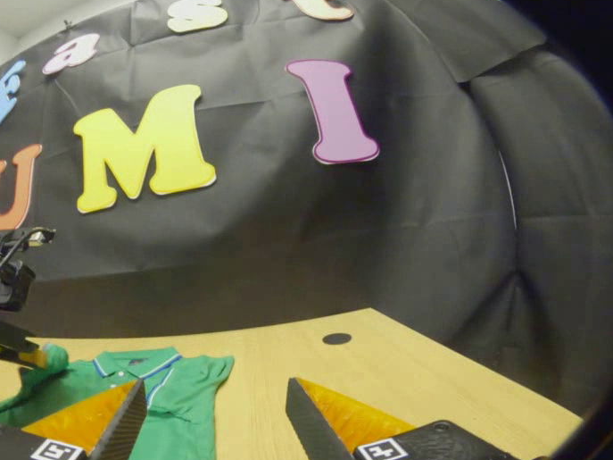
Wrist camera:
Work out how far point (388,442) is from the camera's viewpoint. Measure in centimeters. The camera is 6.9cm from point (388,442).
What's the distance between point (388,442) and point (5,396)? Measure in centimeters. Straight line: 54.3cm.
Estimate the real-world distance between point (347,259) and point (412,339). Measure in centimeters. approx 24.5cm
What's the as-the-crow-flies distance from point (397,293) to point (305,457)? Measure in centimeters. 49.9cm
From this vantage point, how far off is point (305,457)? Measure in centimeters. Roughly 19.7cm.
Is it more than 11cm from the camera to point (5,396)? (yes/no) Yes
Pick the farther one: point (412,339) or point (397,293). Point (397,293), I'd say.
Camera-to-point (63,338) range? Measure in centimeters. 48.0cm.
